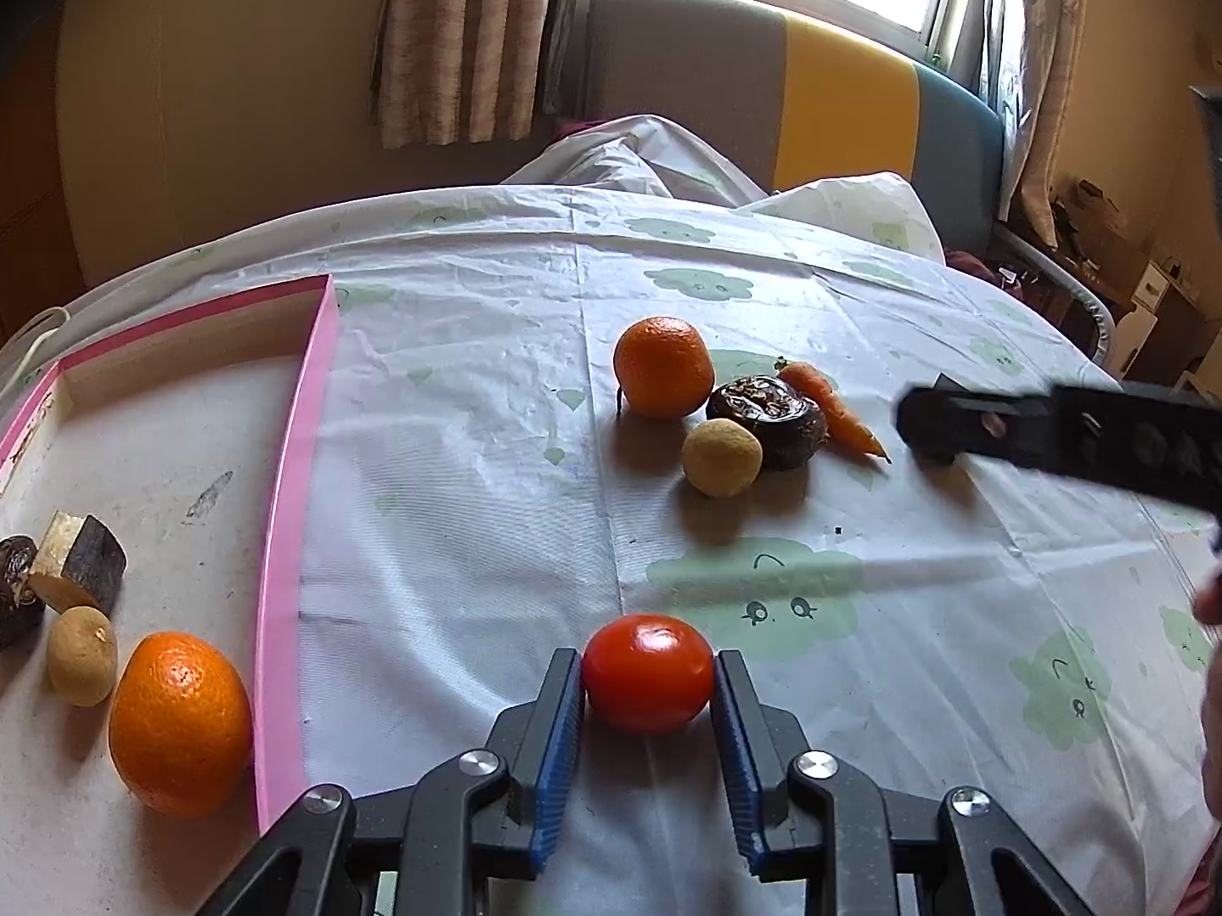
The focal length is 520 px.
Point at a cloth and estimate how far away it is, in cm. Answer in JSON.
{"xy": [487, 458], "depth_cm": 16.9}
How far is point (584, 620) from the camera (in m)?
0.135
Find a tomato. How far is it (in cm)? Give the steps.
Location: (650, 673)
Endpoints: (582, 674), (712, 674)
Size in the image = 712 - 582 = 130 px
Real size ≈ 2.9 cm
Distance from the camera = focal length × real size / size in the image = 520 × 2.9 / 130 = 11.6 cm
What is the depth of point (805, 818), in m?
0.070
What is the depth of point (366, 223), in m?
0.286
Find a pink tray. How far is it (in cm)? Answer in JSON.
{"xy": [296, 528], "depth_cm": 12.7}
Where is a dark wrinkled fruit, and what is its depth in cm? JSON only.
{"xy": [767, 423], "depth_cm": 17.1}
